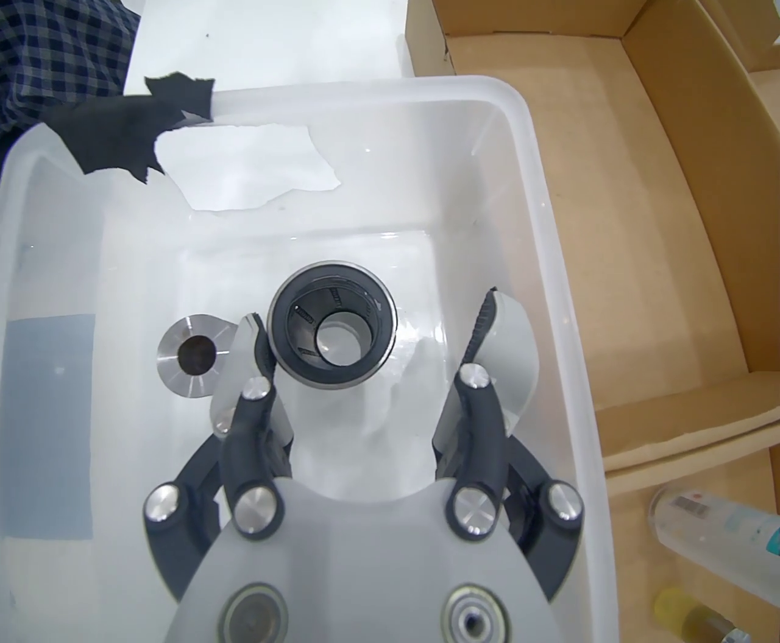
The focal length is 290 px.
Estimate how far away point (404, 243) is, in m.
0.196
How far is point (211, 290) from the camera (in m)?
0.188
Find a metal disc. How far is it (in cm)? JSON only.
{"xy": [191, 358], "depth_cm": 13.5}
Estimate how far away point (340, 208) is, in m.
0.170
